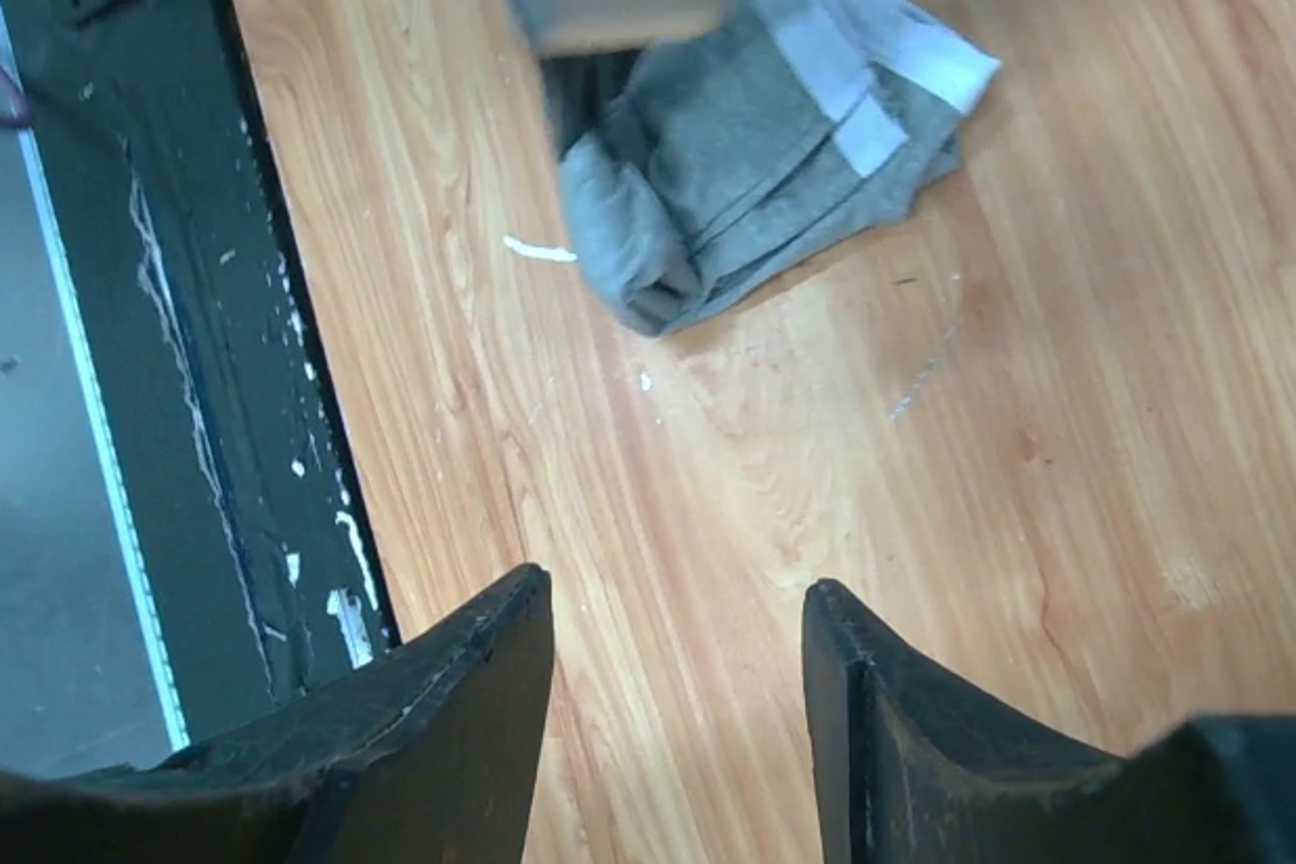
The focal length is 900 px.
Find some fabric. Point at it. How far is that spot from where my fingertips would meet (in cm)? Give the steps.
Where the fingertips would meet: pixel (674, 592), depth ~ 14.9 cm
Fabric: pixel (753, 141), depth ~ 31.2 cm
Forward = object depth - fingertip depth = 31.2 - 14.9 = 16.3 cm
Right of the fingertips ~ 2.1 cm
Down from the fingertips ~ -13.7 cm
Distance = sqrt(forward**2 + right**2 + down**2) = sqrt(16.3**2 + 2.1**2 + (-13.7)**2) = 21.4 cm
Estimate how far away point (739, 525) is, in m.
0.34
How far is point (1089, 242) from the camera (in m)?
0.30
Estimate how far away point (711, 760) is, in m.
0.34
